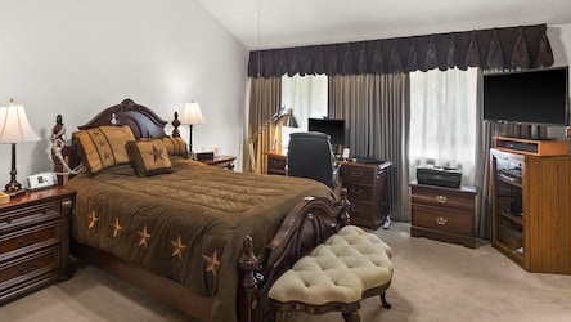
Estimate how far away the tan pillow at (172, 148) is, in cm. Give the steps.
Endpoints: (160, 139), (187, 156)
True span ≈ 34.3 cm
Span in the image = √((187 − 160)² + (156 − 139)²) = 32 px
Focal length ≈ 370 px
Depth = focal length × true span / span in the image = 370 × 34.3 / 32 = 396.6 cm
